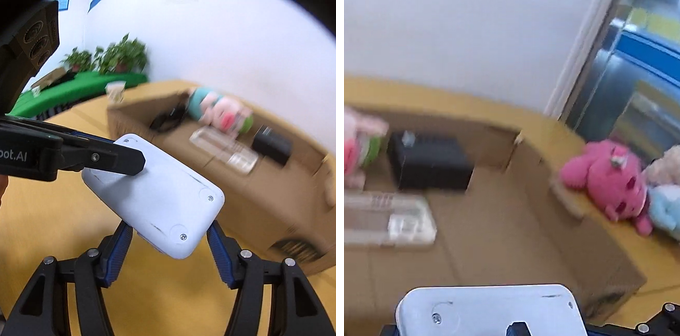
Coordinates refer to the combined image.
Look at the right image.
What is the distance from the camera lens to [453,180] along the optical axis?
432 millimetres

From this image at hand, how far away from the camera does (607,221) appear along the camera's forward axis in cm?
61.0

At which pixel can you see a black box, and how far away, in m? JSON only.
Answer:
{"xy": [431, 158], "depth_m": 0.415}

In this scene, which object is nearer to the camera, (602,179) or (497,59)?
(602,179)

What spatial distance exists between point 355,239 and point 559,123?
0.960 m

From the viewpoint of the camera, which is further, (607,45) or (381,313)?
(607,45)

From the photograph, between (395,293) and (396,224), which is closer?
(395,293)

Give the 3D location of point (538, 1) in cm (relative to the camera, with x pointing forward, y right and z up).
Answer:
(94.1, 10.6, 54.4)

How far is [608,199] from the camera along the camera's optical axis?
60.5cm

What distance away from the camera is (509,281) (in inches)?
13.37

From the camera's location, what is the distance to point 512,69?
1040 millimetres

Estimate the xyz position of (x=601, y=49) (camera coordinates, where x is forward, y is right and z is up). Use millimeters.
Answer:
(1102, 335, 447)

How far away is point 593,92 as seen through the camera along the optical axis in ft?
3.861

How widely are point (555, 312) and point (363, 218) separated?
0.267m

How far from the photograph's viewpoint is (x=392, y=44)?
823 millimetres

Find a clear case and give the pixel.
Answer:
(368,218)

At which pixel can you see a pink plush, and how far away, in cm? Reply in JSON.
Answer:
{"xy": [606, 179], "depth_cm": 60.3}

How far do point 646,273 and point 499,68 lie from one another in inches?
30.05

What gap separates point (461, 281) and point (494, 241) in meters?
0.090

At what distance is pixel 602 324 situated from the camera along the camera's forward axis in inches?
13.23

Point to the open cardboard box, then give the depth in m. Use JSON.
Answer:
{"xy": [509, 247], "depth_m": 0.392}
